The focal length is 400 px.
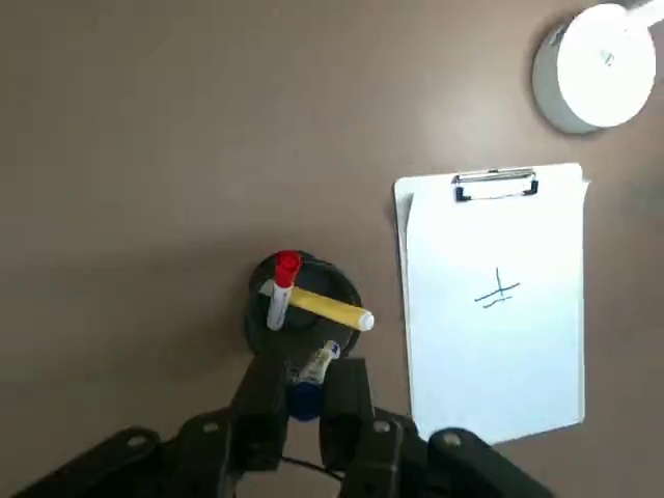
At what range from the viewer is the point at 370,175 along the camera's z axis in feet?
1.30

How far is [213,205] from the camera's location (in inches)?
14.52

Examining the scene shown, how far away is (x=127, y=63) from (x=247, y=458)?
1.160 feet

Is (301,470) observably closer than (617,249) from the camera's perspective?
Yes

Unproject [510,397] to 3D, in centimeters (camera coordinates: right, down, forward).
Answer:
(20.2, 16.6, 45.9)

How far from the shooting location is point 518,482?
82 mm

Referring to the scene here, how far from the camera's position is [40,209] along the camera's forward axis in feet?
1.11

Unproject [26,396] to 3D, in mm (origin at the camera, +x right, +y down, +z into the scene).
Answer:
(-274, 127, 353)

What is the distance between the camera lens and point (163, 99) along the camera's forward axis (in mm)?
350

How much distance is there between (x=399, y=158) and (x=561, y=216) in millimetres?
200

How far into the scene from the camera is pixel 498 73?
0.41 meters

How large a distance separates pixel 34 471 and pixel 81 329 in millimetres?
137

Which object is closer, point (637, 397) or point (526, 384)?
point (526, 384)

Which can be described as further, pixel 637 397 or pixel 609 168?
pixel 637 397

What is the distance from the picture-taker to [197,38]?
0.35 meters

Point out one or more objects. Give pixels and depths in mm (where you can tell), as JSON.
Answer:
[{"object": "yellow pen", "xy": [327, 307], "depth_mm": 311}, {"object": "blue pen", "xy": [312, 371]}, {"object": "clip", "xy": [495, 186], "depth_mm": 420}, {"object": "red pen", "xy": [282, 283], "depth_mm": 278}, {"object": "black pen cup", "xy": [309, 330], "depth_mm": 393}]

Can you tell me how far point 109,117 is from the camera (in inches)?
13.49

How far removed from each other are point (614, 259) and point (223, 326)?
1.469 ft
